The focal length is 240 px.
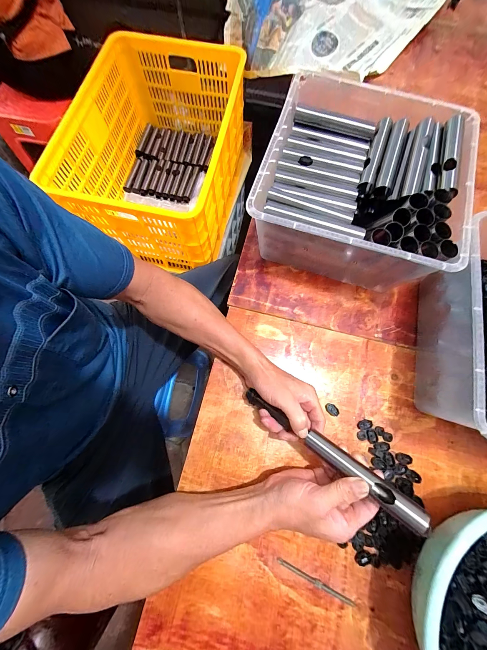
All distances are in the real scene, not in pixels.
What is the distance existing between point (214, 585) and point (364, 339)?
42.9 cm

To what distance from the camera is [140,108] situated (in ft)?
2.987

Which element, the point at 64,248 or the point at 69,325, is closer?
the point at 64,248

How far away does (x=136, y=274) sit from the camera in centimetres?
37.7

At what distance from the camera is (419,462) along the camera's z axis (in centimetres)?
37.6

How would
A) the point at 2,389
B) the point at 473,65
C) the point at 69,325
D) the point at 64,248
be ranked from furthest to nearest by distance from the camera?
the point at 473,65 → the point at 69,325 → the point at 64,248 → the point at 2,389

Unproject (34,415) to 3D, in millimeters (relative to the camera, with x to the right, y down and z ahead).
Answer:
(-236, 103, 276)

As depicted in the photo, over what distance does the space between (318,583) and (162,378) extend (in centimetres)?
42.6

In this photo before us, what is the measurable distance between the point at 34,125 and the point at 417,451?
1.476 m

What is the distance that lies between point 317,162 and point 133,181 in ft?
2.570

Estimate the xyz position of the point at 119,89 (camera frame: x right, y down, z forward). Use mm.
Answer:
(-397, -751, 778)

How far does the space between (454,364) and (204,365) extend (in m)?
0.770

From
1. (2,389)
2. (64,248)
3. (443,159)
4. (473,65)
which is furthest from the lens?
(473,65)

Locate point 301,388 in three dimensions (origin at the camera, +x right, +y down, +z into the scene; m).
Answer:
(0.079, 0.088, 0.336)

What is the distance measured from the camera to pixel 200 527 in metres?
0.300

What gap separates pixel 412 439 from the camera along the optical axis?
1.268ft

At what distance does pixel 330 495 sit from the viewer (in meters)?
0.277

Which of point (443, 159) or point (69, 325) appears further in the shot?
point (443, 159)

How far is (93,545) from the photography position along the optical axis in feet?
0.965

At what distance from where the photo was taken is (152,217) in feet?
1.907

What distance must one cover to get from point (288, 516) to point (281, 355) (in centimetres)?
22.0

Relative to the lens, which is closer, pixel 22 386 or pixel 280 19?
pixel 22 386

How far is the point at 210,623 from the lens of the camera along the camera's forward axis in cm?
32.2
